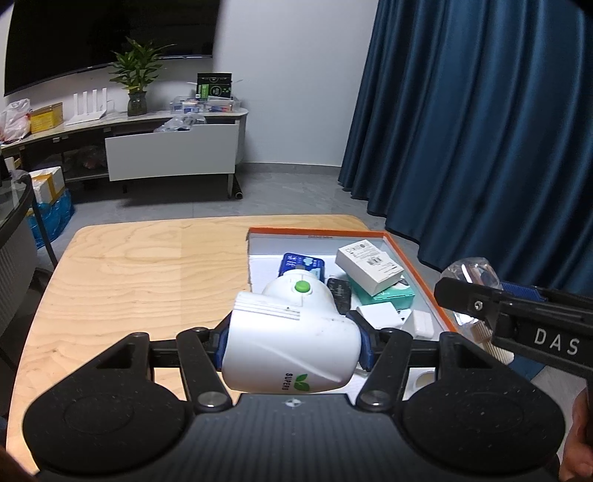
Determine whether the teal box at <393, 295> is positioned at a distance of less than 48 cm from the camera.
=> Yes.
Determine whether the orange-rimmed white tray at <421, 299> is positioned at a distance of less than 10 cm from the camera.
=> No.
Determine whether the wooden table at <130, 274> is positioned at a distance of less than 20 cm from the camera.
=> No.
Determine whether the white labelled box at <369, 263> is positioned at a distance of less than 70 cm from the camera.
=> Yes.
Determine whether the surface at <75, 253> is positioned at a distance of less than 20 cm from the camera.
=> No.
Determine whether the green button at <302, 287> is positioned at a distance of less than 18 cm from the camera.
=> Yes.
